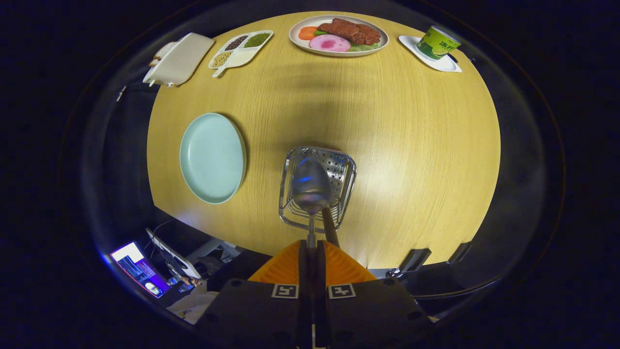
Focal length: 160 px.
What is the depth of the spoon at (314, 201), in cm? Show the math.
Real size: about 3.0 cm
Opposite edges: (297, 204), (328, 200)
Size in the image = sqrt((328 - 297)^2 + (204 - 200)^2) = 31 px
Depth = focal length * real size / size in the image = 160 * 3.0 / 31 = 15.5 cm
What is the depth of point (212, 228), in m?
0.35
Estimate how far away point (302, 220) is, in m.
0.29
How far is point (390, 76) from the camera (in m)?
0.20
